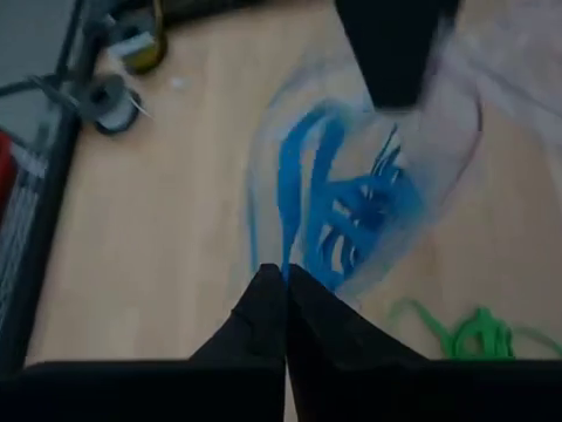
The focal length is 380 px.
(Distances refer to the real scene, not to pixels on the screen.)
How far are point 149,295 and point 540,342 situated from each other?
307 millimetres

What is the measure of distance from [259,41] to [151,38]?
0.126 metres

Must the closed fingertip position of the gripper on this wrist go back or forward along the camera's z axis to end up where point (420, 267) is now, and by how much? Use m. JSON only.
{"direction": "forward", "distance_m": 0.184}

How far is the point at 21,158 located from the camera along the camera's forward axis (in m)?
1.113

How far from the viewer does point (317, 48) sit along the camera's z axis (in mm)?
398

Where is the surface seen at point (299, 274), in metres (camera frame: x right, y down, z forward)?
(0.004, 0.016, 0.097)

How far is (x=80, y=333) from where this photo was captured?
352mm

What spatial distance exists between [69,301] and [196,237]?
0.151 metres

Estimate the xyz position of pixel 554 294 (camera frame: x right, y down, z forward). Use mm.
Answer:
(183, 56, 266)

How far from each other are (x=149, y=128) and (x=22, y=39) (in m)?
2.048

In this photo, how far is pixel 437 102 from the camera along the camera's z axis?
0.340m

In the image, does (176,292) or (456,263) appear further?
(176,292)

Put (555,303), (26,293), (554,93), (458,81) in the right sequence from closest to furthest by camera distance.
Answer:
(555,303), (554,93), (458,81), (26,293)

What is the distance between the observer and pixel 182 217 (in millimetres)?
369

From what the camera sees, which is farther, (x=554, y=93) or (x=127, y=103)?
(x=127, y=103)

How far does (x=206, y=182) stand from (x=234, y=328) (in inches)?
12.62

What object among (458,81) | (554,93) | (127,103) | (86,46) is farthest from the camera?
(86,46)

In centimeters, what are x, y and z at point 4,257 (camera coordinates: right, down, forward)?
(-79.0, 13.2, 101.4)

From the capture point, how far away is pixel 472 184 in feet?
1.006

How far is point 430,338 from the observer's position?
27.5 centimetres

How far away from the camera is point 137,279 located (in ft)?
1.173

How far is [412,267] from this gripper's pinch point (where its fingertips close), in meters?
0.211

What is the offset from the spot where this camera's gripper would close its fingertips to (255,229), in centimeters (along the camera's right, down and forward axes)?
(-2.5, -0.4, 23.3)

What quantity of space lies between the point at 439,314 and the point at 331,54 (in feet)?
0.871

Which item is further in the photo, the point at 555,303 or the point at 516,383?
the point at 555,303

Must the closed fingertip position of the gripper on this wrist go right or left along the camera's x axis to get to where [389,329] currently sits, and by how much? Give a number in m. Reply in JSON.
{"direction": "right", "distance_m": 0.077}

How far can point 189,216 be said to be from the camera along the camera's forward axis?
1.206ft
